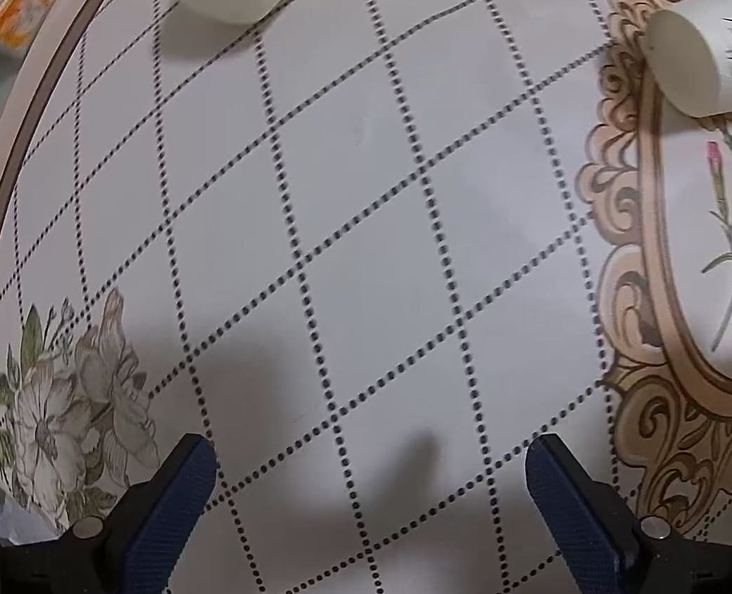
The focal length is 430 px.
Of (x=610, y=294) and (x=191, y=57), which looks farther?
(x=191, y=57)

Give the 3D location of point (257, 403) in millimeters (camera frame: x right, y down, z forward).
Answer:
(-69, 67, 261)

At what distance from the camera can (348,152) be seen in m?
0.263

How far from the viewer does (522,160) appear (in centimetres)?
25.2

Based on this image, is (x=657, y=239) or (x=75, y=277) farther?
(x=75, y=277)

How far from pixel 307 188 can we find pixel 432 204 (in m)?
0.078

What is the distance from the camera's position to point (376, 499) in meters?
0.251

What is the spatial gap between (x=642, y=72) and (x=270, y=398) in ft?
1.170

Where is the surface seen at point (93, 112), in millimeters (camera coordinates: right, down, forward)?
(-229, -159, 288)

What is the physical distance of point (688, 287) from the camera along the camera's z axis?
236mm

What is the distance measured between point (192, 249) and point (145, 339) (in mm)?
72

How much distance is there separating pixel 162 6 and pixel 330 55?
17.8 centimetres

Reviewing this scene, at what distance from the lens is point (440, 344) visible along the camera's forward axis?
25.2cm

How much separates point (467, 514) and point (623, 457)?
0.112m

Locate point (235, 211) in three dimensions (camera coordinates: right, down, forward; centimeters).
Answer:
(-8.5, -5.6, 26.9)

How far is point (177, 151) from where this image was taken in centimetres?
27.6

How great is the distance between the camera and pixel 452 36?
0.850 feet

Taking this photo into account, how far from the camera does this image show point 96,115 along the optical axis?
28.8 centimetres

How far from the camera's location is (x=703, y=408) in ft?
0.756

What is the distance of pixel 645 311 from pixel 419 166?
0.174 metres
